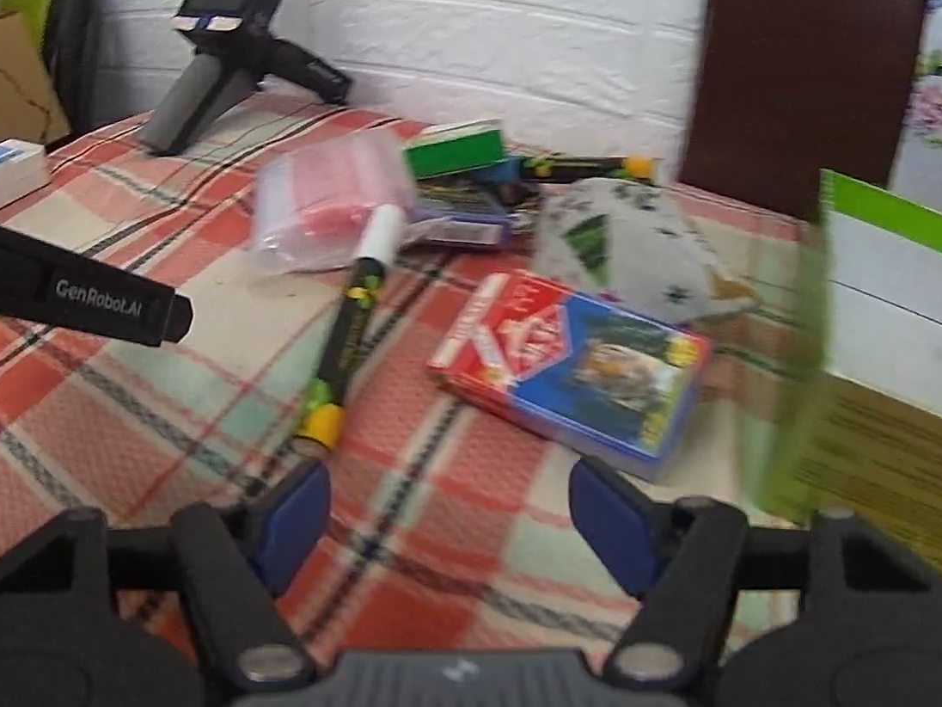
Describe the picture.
A gripper's two dark fingers reach towards a plaid-covered table holding small boxes, markers, packets and other items, with a white brick wall behind.
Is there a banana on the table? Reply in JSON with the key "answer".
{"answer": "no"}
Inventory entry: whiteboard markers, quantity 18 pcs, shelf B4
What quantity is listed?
18 pcs
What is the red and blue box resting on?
The red and blue box is resting on a plaid cloth.
What depth does the camera see the card box at (572, 368) at? In centimetres, please.
About 23.4 cm
